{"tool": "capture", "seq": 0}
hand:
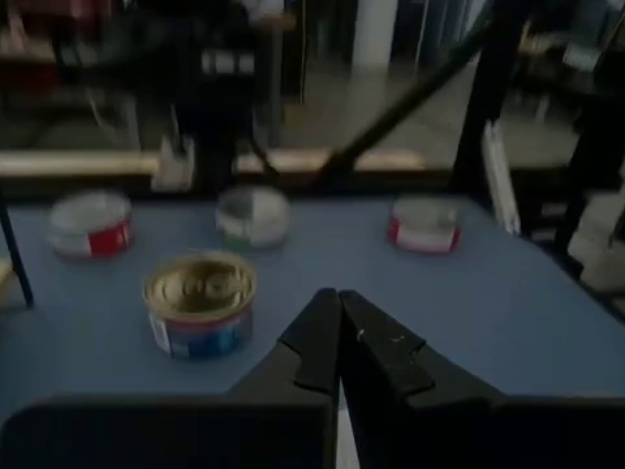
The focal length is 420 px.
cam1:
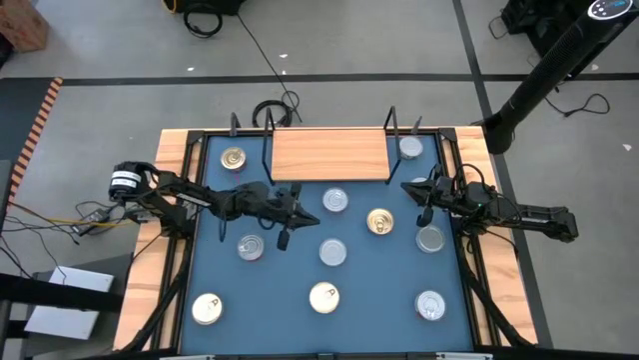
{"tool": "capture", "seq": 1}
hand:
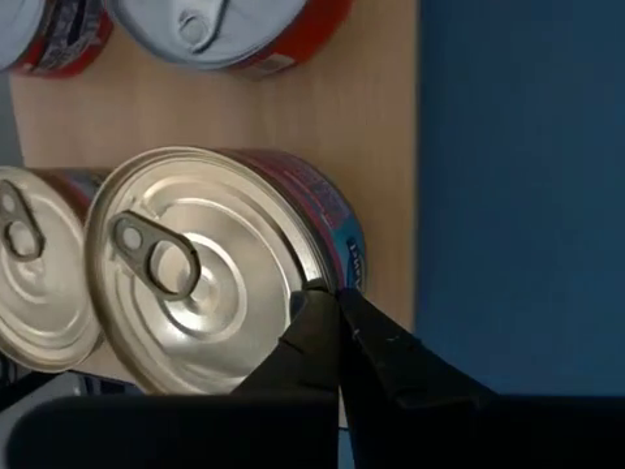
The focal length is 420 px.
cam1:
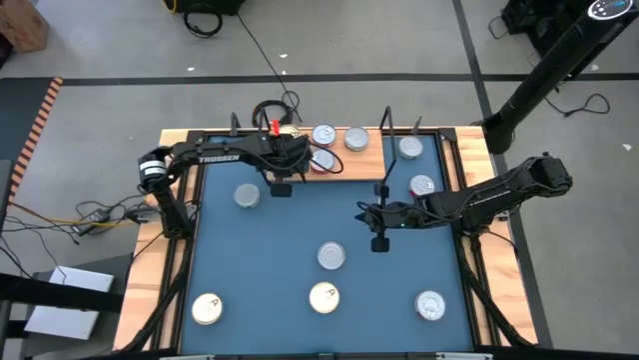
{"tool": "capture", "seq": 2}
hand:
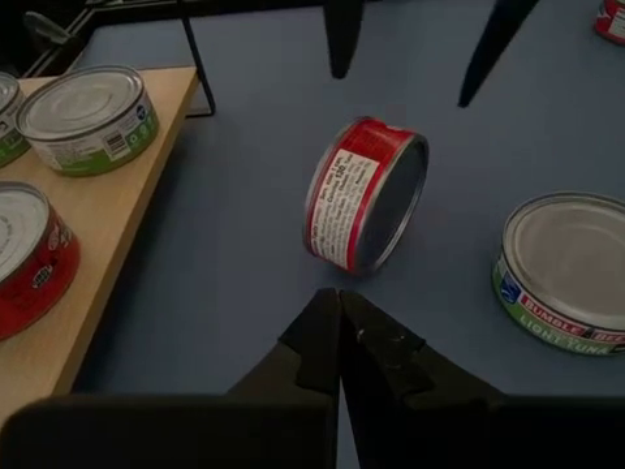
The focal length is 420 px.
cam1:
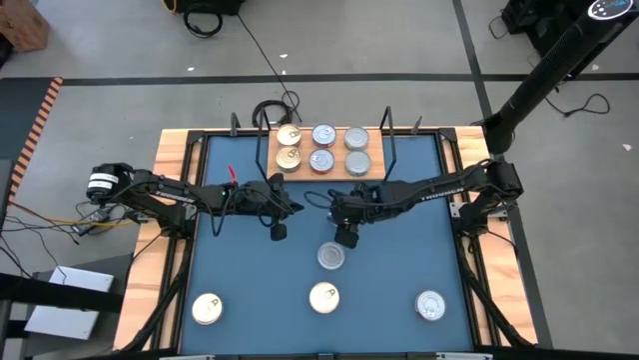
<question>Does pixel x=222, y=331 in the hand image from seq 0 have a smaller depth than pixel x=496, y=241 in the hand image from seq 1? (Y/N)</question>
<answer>N</answer>
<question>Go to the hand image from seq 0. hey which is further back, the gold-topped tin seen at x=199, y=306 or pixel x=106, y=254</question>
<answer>pixel x=106, y=254</answer>
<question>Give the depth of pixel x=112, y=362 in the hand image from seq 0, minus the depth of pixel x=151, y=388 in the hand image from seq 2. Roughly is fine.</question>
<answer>0.08 meters</answer>
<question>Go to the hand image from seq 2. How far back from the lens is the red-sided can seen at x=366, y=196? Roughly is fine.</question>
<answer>0.20 meters</answer>
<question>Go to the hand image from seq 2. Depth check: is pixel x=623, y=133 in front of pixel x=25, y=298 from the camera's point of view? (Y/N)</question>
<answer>N</answer>
